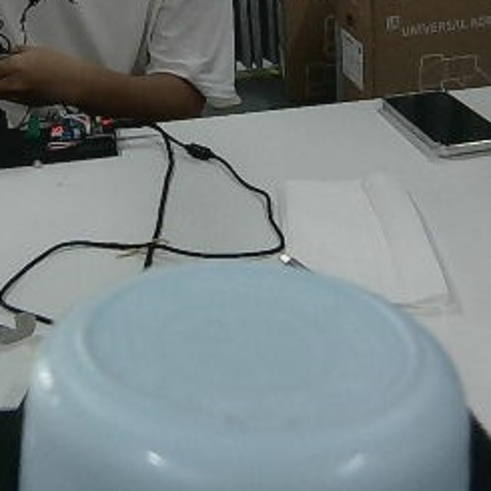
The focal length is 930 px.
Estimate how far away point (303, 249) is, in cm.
80.2
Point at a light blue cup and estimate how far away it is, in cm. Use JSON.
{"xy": [245, 429], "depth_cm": 10.4}
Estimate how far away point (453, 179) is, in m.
0.90
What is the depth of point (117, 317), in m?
0.13
